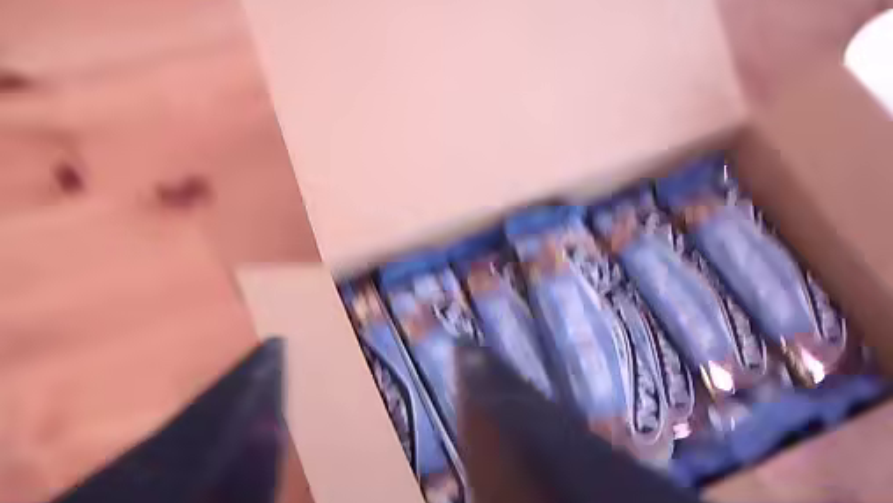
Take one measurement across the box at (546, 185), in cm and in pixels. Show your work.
Physical size ≈ 30.1 cm
Opposite edges: (244, 289), (853, 81)
Size in pixels = √((853 − 244)² + (289 − 81)²) = 644 px
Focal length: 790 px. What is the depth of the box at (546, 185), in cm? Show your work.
Distance from the camera = focal length × physical size ÷ size in pixels = 790 × 30.1 ÷ 644 = 36.9 cm
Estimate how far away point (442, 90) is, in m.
0.38
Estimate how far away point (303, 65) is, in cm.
37.1
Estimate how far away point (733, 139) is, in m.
0.42
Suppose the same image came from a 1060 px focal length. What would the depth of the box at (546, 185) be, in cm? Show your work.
Distance from the camera = focal length × physical size ÷ size in pixels = 1060 × 30.1 ÷ 644 = 49.5 cm
